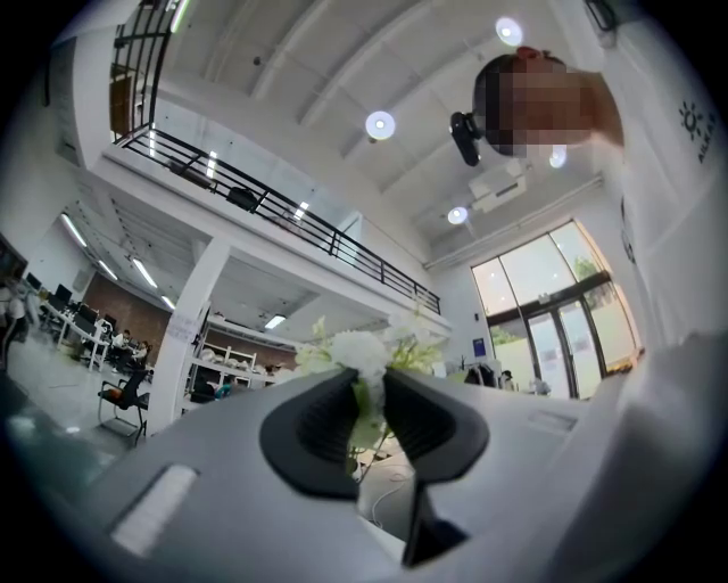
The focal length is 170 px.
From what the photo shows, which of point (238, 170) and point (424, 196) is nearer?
point (238, 170)

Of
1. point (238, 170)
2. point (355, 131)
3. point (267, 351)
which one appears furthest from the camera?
point (267, 351)

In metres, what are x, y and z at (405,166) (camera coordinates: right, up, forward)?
(1.106, 3.384, 4.243)

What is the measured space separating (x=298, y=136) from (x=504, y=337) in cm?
736.1

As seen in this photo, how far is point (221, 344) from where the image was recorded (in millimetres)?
4720

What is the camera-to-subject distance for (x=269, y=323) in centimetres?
357.9

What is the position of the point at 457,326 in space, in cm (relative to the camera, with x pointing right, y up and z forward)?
(262.3, -115.4, 453.1)

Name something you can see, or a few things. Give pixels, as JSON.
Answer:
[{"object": "white bloom", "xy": [362, 352]}]

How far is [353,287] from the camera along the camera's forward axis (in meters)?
2.658

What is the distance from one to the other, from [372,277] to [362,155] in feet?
11.455

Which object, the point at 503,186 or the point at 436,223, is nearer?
the point at 503,186

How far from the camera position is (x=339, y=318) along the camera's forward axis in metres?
4.204

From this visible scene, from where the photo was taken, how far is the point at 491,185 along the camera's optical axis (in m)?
3.250

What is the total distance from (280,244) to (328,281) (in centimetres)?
80.6

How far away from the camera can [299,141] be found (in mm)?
3341

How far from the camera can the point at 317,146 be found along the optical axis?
3723 mm

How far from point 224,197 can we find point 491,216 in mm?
6692

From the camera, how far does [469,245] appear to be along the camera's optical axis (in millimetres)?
4628
